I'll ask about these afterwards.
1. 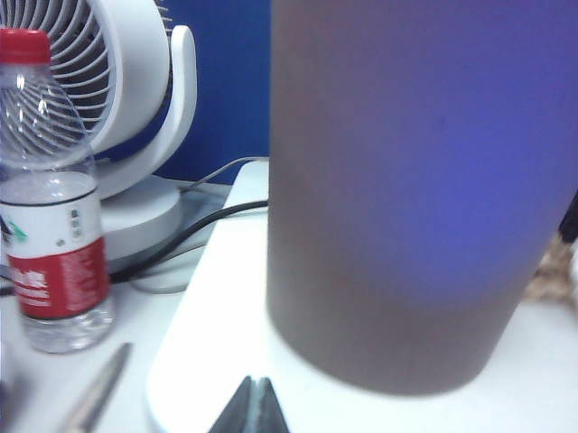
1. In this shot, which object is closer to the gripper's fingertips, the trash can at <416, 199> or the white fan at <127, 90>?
trash can
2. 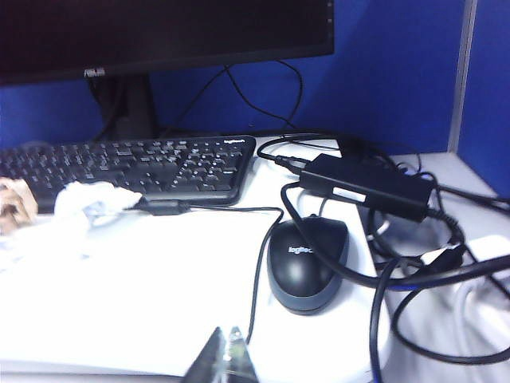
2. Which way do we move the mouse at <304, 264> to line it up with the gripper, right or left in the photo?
left
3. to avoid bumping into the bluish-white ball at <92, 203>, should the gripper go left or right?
right
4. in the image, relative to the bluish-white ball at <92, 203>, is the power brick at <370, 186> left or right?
right
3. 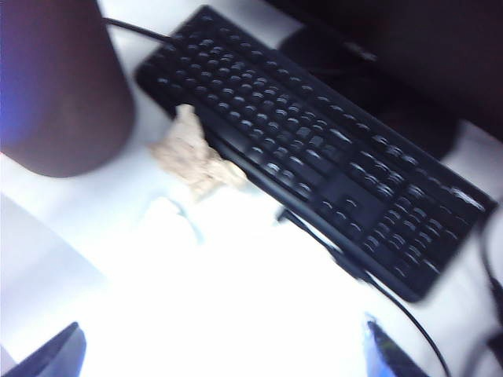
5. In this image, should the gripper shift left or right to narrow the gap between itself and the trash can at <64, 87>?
left
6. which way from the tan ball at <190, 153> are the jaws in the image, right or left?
right
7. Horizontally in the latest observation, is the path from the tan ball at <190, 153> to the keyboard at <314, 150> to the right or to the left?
right
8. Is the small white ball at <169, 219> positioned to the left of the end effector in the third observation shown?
yep
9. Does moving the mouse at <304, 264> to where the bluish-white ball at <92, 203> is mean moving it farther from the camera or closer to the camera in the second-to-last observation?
farther
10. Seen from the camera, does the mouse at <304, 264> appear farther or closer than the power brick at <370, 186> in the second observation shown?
closer
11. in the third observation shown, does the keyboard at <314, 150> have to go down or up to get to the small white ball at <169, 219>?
down
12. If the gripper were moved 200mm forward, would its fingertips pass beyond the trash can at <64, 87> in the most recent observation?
nope
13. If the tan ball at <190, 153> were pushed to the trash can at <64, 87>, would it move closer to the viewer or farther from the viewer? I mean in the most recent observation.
closer
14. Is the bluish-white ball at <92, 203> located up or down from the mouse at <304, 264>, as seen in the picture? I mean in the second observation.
up
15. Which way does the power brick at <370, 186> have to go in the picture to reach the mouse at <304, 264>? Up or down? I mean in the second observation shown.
down
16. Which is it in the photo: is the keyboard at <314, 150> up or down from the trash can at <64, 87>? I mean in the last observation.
down
